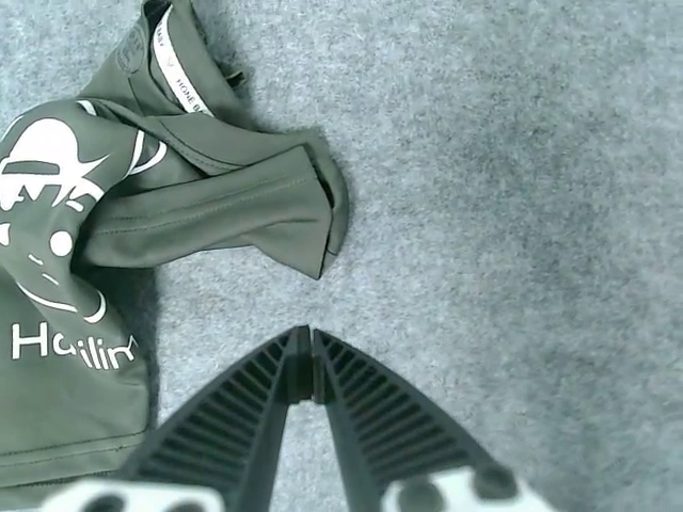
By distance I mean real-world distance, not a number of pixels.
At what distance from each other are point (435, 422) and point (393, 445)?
1.0cm

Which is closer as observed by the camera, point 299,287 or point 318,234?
point 318,234

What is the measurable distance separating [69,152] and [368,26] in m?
0.170

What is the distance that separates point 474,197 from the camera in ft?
0.878

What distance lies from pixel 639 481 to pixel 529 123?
0.676 ft

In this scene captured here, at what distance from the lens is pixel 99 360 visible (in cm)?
26.0

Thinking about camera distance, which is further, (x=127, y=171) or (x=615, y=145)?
(x=615, y=145)

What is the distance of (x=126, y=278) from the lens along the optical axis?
11.08 inches

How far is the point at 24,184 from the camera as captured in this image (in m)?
0.234

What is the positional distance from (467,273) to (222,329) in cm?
14.3

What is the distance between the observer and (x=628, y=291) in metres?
0.263

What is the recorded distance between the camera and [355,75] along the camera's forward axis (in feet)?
0.887

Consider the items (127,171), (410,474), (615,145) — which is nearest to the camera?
(410,474)

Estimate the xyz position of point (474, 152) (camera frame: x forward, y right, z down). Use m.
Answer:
(0.267, 0.074, -0.058)

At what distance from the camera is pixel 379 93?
270 millimetres

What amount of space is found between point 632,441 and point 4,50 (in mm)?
424

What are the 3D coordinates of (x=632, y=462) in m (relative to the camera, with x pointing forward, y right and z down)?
(0.264, 0.160, 0.113)

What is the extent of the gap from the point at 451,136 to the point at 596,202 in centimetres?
8.6

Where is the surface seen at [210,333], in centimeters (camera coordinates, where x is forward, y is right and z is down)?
(27.9, -7.5, 4.4)

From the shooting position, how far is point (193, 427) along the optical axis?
0.303ft

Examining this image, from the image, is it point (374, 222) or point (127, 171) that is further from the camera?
point (374, 222)

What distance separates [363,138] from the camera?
271 mm

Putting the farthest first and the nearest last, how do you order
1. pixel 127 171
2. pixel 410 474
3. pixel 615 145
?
pixel 615 145
pixel 127 171
pixel 410 474
